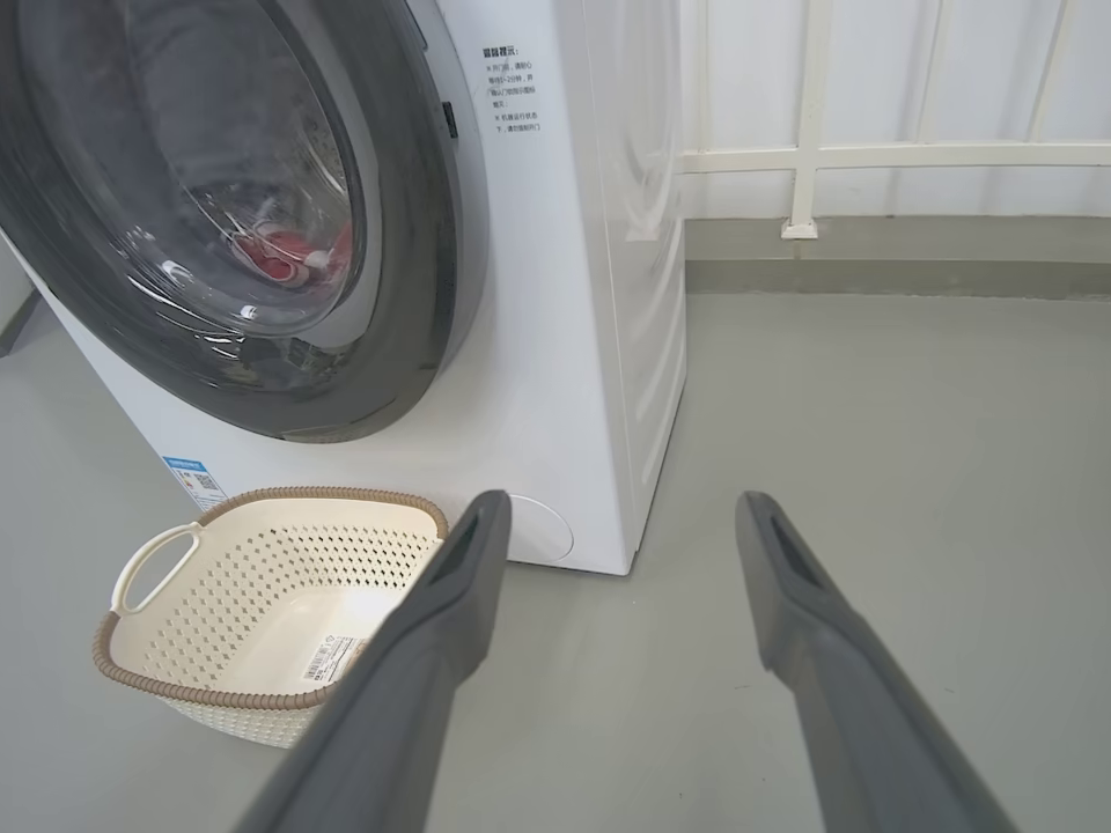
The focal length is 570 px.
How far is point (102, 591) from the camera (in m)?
0.684
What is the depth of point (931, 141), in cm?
99.6
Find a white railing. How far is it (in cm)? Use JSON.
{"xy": [721, 160], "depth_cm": 104.8}
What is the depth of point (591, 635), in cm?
55.0
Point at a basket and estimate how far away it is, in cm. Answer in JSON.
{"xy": [237, 643], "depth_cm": 58.4}
